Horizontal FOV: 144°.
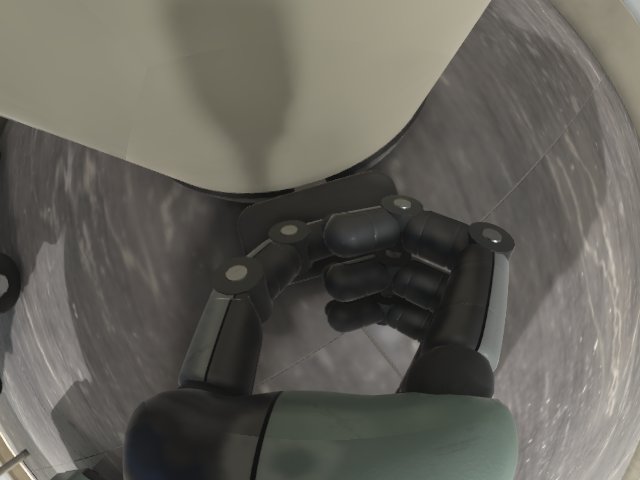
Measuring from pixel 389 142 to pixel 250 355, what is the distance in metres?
0.135

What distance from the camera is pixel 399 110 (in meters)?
0.091

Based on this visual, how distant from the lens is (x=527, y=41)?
0.526 ft

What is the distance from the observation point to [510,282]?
0.167 metres

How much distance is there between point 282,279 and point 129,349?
0.672 feet

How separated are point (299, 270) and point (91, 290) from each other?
0.236 meters

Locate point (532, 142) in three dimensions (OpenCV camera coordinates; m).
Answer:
(0.194, -0.089, 0.164)

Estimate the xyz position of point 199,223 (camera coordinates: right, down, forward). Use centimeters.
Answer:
(-9.0, -1.2, 17.5)

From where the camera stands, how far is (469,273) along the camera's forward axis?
57 millimetres

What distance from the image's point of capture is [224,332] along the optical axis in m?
0.069

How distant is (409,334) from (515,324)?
147mm

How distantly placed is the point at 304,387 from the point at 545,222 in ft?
0.820

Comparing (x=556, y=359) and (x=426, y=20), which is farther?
(x=556, y=359)

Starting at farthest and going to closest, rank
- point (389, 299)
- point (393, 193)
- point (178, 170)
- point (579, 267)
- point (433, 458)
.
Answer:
1. point (579, 267)
2. point (393, 193)
3. point (389, 299)
4. point (178, 170)
5. point (433, 458)

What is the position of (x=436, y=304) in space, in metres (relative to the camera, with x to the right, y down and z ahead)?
(0.044, 0.024, 0.087)

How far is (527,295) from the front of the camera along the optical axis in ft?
0.546

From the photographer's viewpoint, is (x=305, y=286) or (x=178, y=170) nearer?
(x=178, y=170)

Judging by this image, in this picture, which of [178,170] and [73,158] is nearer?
[178,170]

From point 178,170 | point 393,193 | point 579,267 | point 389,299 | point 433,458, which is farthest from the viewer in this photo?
point 579,267

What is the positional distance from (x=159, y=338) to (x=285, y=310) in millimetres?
120

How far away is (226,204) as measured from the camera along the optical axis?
0.174 meters

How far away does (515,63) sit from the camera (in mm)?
162

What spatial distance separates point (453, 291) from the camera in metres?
0.055
